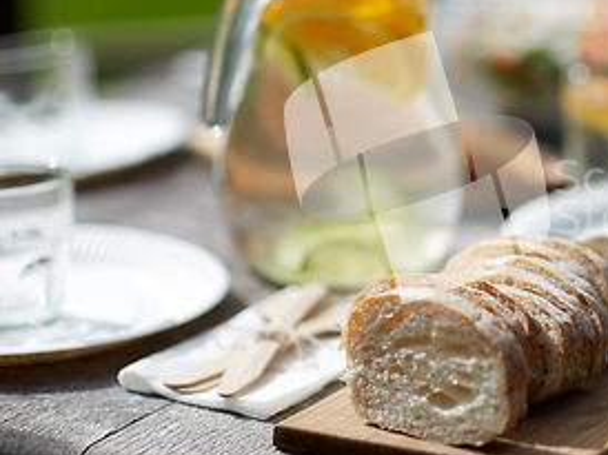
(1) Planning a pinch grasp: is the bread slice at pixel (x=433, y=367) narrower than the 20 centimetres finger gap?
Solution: yes
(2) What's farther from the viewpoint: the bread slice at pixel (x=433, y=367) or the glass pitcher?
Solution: the glass pitcher
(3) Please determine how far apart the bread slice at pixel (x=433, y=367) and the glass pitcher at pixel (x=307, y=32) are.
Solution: 25.8 centimetres
